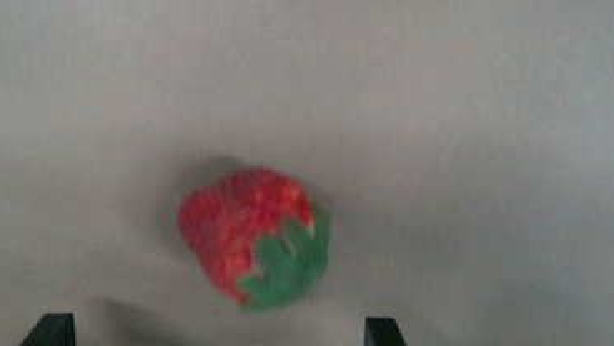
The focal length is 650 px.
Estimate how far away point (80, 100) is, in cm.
16.9
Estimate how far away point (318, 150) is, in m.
0.171
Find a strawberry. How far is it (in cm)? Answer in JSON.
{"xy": [257, 235], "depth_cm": 14.6}
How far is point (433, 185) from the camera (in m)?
0.172
